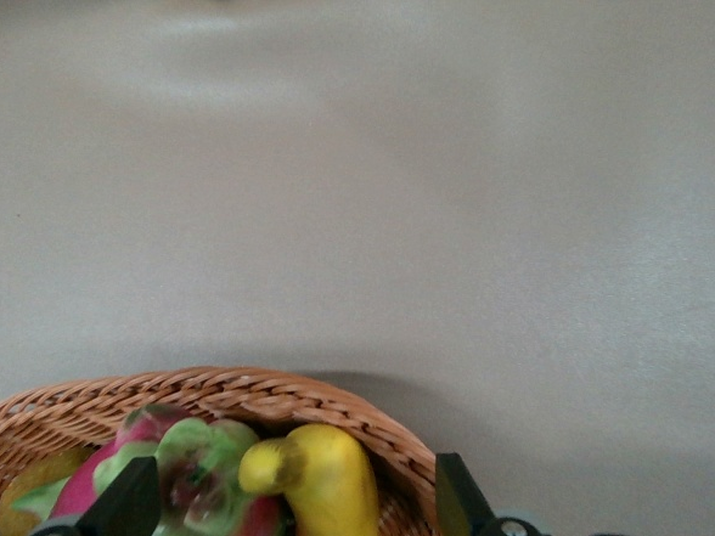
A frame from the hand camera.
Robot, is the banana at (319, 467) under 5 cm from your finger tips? yep
